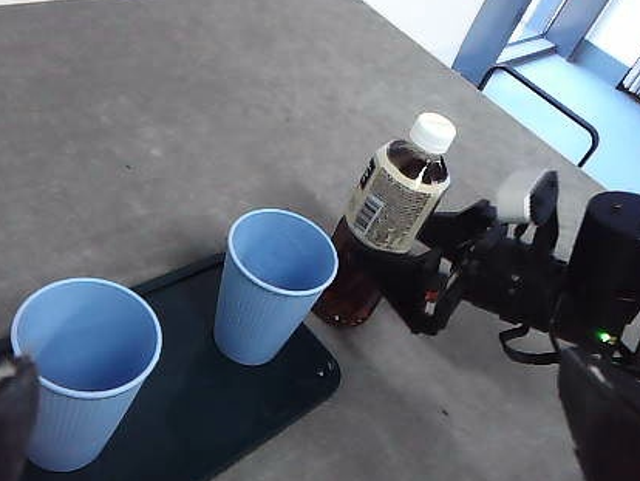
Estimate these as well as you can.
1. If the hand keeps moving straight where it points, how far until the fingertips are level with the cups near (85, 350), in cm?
approximately 29.0 centimetres
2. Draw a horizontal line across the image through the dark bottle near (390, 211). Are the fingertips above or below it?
below
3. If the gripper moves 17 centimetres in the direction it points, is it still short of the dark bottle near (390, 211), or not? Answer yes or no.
yes
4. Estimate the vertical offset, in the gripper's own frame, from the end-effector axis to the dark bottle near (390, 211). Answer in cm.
down by 12.4 centimetres
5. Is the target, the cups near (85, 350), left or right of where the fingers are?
left
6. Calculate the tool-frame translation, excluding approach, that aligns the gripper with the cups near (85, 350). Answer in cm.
left by 14.1 centimetres, down by 17.8 centimetres
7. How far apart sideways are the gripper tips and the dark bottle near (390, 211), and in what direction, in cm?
right by 6.8 centimetres
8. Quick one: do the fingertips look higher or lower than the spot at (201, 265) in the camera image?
lower
